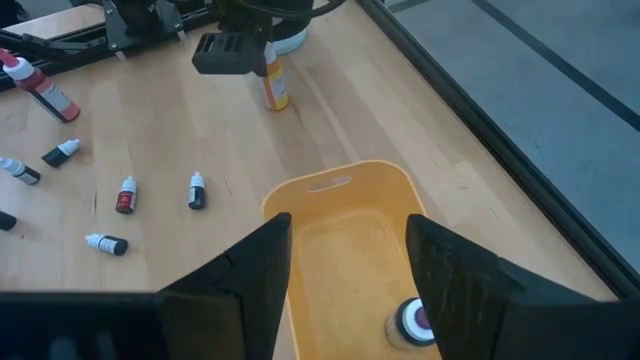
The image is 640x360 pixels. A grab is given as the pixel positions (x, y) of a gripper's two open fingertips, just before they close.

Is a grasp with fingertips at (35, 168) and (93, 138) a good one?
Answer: No

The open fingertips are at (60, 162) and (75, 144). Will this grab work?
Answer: No

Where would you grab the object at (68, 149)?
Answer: [[45, 168], [85, 141]]

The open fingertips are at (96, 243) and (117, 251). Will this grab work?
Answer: No

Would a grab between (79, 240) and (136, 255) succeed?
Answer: Yes

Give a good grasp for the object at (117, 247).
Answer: [[100, 262], [115, 230]]

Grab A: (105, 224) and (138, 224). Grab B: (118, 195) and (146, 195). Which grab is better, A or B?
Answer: B

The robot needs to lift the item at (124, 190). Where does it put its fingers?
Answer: [[123, 227], [138, 167]]

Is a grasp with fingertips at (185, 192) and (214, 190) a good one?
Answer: Yes

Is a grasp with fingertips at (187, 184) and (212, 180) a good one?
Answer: Yes

